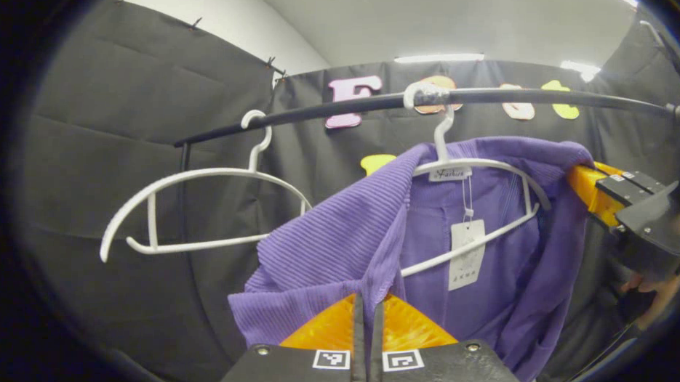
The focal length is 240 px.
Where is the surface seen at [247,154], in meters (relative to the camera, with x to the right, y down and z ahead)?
(-0.475, -0.202, 1.106)

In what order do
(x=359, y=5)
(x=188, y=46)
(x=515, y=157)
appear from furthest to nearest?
(x=359, y=5) > (x=188, y=46) > (x=515, y=157)

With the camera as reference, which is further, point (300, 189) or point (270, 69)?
point (270, 69)

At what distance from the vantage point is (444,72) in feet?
3.205

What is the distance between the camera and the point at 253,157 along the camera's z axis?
306 mm

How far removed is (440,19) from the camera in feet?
5.241

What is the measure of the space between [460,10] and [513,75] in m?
1.433

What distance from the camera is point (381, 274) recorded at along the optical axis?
0.136m

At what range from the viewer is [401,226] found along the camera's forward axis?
0.160 m

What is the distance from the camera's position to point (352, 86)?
111.7cm

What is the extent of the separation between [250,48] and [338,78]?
0.923 metres

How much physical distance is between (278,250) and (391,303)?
0.083 meters

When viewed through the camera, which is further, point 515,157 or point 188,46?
point 188,46

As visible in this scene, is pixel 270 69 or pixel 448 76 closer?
pixel 448 76

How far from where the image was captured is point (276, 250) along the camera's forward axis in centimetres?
15.1

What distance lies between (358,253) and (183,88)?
1.104 m

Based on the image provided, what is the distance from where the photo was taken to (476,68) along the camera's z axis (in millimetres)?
915

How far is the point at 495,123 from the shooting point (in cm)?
82.7

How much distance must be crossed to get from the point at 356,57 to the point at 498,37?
1878 millimetres

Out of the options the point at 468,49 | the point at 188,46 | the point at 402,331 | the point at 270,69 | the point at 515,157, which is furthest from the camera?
the point at 468,49

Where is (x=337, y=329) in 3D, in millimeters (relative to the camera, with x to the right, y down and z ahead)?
(-4, 81, 99)

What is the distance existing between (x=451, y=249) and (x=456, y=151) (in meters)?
0.116

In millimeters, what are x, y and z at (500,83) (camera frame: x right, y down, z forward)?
(811, -613, 858)
